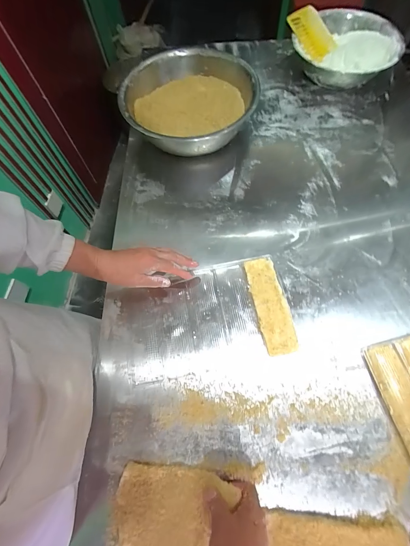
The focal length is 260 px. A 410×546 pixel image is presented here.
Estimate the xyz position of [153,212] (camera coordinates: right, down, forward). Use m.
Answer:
(-0.118, -0.140, 0.617)

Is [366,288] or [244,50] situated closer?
[366,288]

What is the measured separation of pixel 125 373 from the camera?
18.51 inches

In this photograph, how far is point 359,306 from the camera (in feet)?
1.63

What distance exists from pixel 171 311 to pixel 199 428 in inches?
8.09

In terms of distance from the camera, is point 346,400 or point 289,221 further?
point 289,221

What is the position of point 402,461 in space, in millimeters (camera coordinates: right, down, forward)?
(303, 289, 398)

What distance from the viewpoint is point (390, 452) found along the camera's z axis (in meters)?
0.40

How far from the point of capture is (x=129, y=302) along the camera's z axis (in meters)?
0.54

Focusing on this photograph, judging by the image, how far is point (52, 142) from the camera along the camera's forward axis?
3.889 ft

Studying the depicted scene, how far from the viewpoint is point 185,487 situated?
1.293 feet

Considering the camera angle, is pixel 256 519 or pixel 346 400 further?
pixel 346 400

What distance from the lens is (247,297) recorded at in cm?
51.4

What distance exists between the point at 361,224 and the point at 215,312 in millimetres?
367

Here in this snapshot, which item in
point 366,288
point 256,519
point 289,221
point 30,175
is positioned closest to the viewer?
point 256,519

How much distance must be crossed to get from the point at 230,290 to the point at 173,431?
26.3 centimetres

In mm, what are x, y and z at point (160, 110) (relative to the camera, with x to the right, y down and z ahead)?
(-117, -434, 708)

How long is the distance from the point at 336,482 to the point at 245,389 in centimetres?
18.3

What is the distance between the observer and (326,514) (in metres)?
0.38

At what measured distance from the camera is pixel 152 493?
0.40m

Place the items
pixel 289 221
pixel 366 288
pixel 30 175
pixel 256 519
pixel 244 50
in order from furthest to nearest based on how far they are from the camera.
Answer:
1. pixel 30 175
2. pixel 244 50
3. pixel 289 221
4. pixel 366 288
5. pixel 256 519

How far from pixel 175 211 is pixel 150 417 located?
0.42m

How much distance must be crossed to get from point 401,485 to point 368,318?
0.25 m
